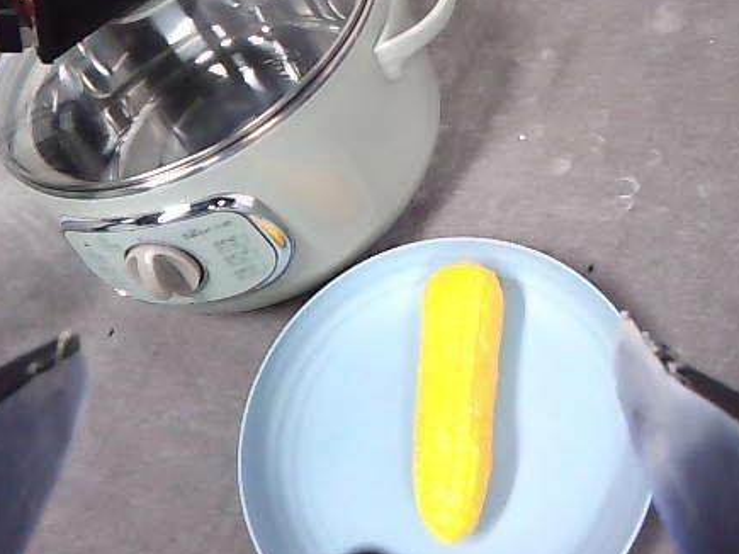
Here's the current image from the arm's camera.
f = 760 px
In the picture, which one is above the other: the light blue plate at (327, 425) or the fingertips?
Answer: the fingertips
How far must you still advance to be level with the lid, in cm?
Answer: about 39.0 centimetres
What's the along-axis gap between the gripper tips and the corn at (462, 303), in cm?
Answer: about 21.3 centimetres
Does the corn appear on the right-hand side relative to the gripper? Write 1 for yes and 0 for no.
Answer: 1
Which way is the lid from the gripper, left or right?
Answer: left
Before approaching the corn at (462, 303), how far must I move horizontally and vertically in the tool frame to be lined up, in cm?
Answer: 5.2 centimetres right; 10.5 centimetres down
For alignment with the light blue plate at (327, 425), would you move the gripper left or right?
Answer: left
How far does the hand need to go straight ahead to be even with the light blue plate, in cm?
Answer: about 21.1 centimetres
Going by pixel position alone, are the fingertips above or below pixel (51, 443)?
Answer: above
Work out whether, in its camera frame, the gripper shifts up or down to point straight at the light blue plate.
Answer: down
